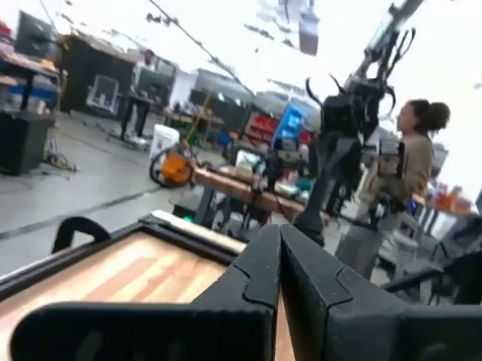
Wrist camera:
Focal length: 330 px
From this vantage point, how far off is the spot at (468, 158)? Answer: approximately 4.34 meters
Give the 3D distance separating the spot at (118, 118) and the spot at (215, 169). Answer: approximately 4.56 meters
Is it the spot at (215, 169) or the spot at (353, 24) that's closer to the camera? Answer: the spot at (215, 169)
